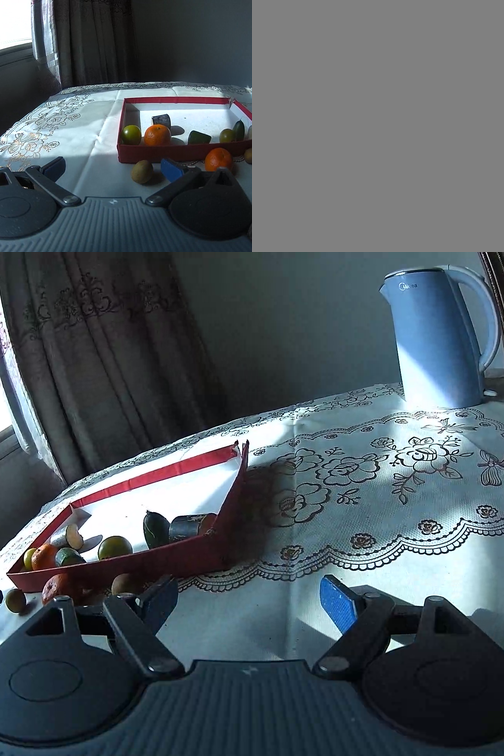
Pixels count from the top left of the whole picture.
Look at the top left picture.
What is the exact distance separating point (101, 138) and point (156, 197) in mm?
212

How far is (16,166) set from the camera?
195mm

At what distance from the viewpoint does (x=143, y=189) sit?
16.7 centimetres

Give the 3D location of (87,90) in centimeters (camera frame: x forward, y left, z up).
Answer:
(56.0, 15.6, 14.3)

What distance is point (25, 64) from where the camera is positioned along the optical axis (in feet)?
1.962

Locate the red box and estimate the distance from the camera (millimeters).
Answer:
(175,153), 191 millimeters

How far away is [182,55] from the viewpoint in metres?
1.108

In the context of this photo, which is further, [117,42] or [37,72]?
[117,42]

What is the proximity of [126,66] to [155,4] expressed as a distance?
685 mm

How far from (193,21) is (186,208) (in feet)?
4.666

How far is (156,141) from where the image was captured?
208mm

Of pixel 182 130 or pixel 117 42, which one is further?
pixel 117 42

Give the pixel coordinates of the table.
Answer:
[97,135]

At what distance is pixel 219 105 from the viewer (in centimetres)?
34.2

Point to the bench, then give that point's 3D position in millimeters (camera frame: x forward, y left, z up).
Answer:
[82, 135], at (279, 86, -20)

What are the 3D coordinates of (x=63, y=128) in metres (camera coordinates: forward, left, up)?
(0.306, 0.141, -0.006)

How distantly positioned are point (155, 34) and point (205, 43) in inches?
18.61

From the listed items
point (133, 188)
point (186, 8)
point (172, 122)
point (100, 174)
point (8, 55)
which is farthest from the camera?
point (186, 8)

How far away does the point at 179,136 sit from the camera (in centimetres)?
25.7

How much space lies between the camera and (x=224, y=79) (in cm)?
107.0
